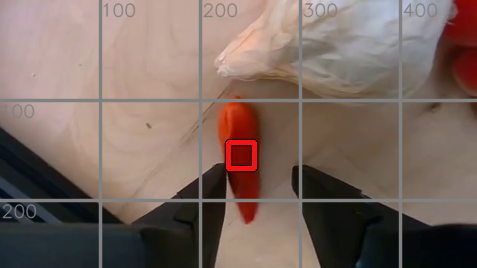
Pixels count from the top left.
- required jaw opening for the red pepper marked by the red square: 15 mm
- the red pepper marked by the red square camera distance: 101 mm
